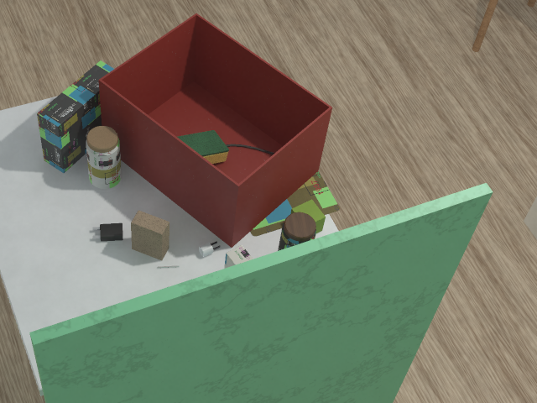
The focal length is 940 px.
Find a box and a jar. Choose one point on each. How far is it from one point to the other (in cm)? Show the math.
Box: pixel (150, 235), depth ≈ 194.0 cm
Jar: pixel (103, 157), depth ≈ 200.1 cm
Offset across the image ≈ 19.6 cm
Depth offset = 200.1 - 194.0 = 6.1 cm
Straight-line distance = √(offset across the image² + depth offset²) = √(19.6² + 6.1²) = 20.5 cm
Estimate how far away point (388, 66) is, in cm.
345.4
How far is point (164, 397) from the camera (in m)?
1.563
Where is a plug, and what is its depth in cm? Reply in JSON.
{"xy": [207, 248], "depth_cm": 200.2}
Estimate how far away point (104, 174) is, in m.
2.048
